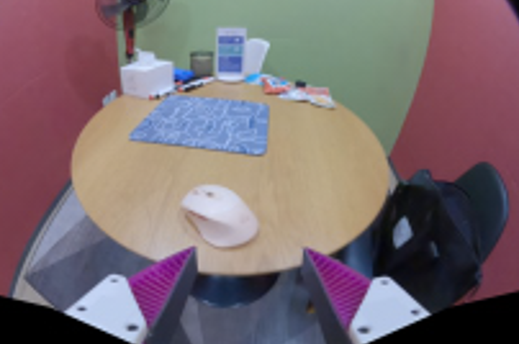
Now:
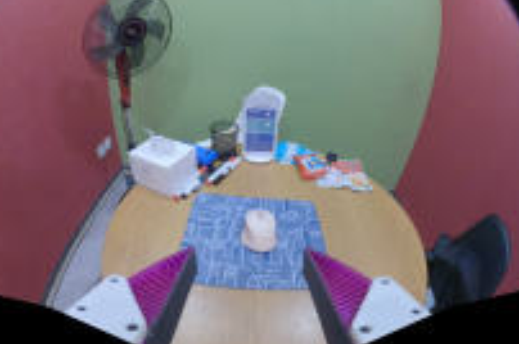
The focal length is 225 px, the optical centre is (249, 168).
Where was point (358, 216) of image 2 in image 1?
[312, 120]
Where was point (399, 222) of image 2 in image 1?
[359, 132]
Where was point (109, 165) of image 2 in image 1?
hidden
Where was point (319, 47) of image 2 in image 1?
[309, 7]
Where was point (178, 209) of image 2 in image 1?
[150, 105]
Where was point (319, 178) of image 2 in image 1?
[282, 93]
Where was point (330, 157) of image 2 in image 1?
[298, 83]
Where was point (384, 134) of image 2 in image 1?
[376, 94]
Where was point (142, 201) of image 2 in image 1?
[124, 103]
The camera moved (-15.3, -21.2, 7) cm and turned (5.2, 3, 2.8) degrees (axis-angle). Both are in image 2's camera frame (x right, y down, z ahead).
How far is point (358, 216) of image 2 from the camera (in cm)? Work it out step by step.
In image 1: (312, 120)
Lens distortion: too large to triangulate
Depth ~ 53.4 cm
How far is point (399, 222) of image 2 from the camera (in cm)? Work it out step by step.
In image 1: (359, 132)
Lens distortion: too large to triangulate
Depth ~ 51.7 cm
